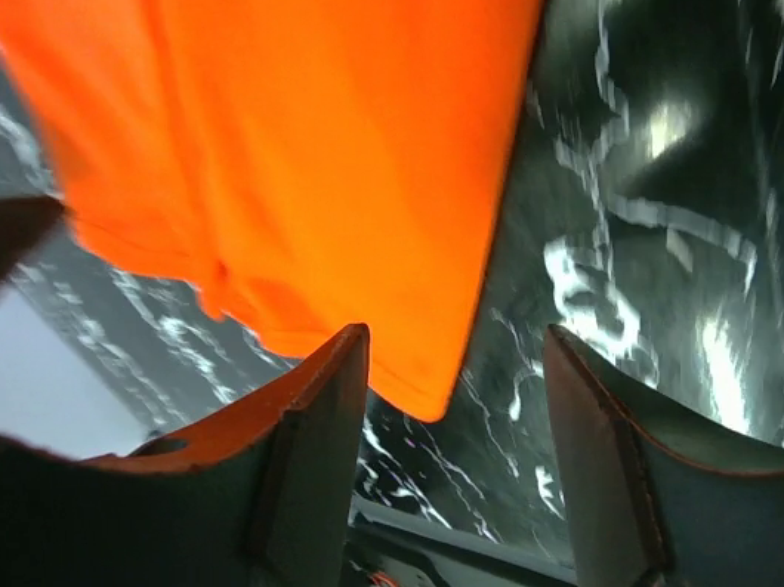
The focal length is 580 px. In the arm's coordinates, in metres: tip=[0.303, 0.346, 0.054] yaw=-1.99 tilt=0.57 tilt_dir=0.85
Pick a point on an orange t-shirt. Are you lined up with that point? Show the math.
Orange t-shirt: at (272, 89)
Spot straight below the gripper: (527, 251)
Error right in the image ~ -0.086 m
Error up in the image ~ 0.036 m
Image right, in the arm's axes = (cos(yaw), sin(yaw)) = (cos(-1.99), sin(-1.99)) = (-0.407, -0.913)
Image up, in the arm's axes = (-sin(yaw), cos(yaw)) = (0.913, -0.407)
Move = error right * image right + error up * image up = -0.086 * (-0.407, -0.913) + 0.036 * (0.913, -0.407) = (0.068, 0.064) m
Target = tip + move = (0.303, 0.346) + (0.068, 0.064) = (0.371, 0.410) m
Distance to move = sqrt(0.068**2 + 0.064**2) = 0.093 m
Lined up (within 0.02 m)? 0.093 >= 0.02, so no
